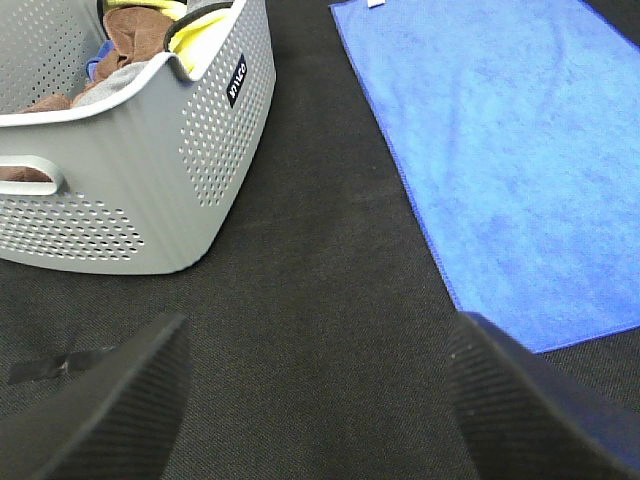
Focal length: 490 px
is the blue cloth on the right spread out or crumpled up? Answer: It's spread out flat.
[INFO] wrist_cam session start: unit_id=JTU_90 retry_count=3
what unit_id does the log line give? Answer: The unit_id is JTU_90.
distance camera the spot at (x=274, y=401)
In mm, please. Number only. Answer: 366
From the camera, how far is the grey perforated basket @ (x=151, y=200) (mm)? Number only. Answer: 370
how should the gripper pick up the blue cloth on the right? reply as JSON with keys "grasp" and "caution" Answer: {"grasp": "pinch a corner or edge of the cloth and lift slowly", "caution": "it is thin and lies on the fabric below, so avoid pressing hard or grabbing the black fabric too"}
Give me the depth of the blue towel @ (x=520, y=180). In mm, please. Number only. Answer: 473
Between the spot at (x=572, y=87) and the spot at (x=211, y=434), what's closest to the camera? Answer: spot at (x=211, y=434)
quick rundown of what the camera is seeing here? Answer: A grey perforated plastic basket holding a pile of coloured cloths sits at the upper left on a black fabric surface. A blue cloth is spread out on the right. Blurry dark gripper fingers show at the bottom edge.
